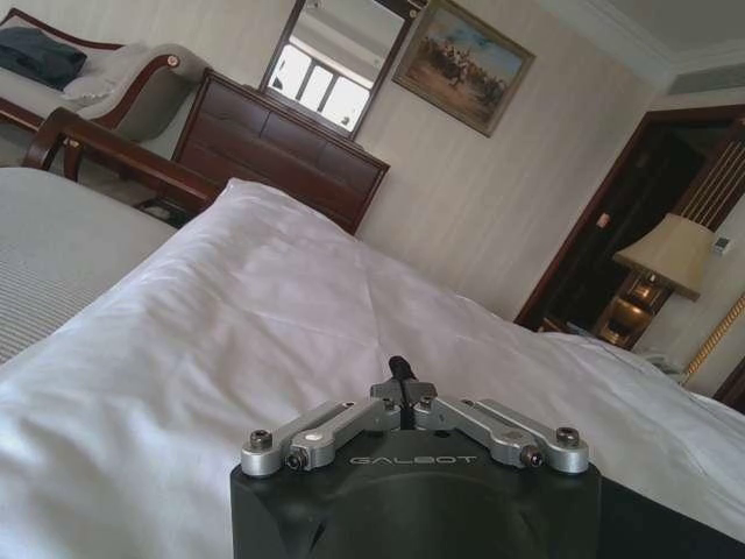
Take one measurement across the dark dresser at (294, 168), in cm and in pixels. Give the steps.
True size ~ 114.5 cm
Edge pixels: (190, 114), (367, 207)
Apparent size = sqrt((367 - 190)**2 + (207 - 114)**2) = 200 px
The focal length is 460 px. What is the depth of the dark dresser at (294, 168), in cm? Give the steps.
Distance = focal length * true size / apparent size = 460 * 114.5 / 200 = 263.4 cm
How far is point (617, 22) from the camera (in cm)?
315.1
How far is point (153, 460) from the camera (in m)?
0.285
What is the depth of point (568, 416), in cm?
79.3
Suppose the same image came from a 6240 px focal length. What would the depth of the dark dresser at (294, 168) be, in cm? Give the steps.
Distance = focal length * true size / apparent size = 6240 * 114.5 / 200 = 3572.4 cm
